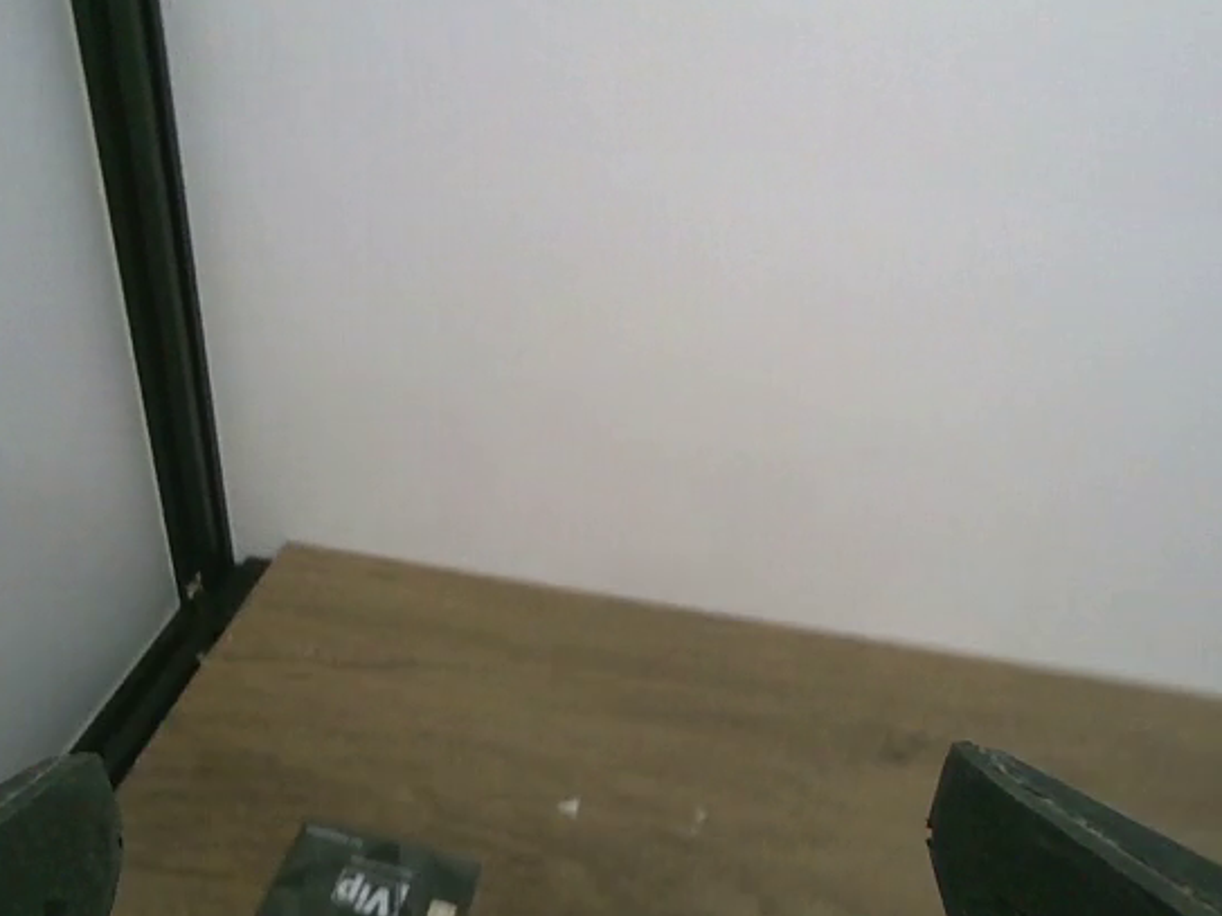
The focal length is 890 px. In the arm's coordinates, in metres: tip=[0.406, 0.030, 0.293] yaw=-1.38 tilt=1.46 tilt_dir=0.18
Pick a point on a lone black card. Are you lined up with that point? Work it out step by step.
Lone black card: pixel (370, 899)
Where the gripper would land if lowered vertically: below the picture
Error right in the picture ~ -0.044 m
Error up in the picture ~ 0.168 m
Picture right, in the arm's axes = (cos(yaw), sin(yaw)) = (cos(-1.38), sin(-1.38)) = (0.190, -0.982)
Picture up, in the arm's axes = (-sin(yaw), cos(yaw)) = (0.982, 0.190)
Move = error right * picture right + error up * picture up = -0.044 * (0.190, -0.982) + 0.168 * (0.982, 0.190) = (0.157, 0.075) m
Target = tip + move = (0.406, 0.030) + (0.157, 0.075) = (0.563, 0.105) m
Distance to move = sqrt(0.157**2 + 0.075**2) = 0.174 m
Lined up (within 0.02 m)? 0.174 >= 0.02, so no
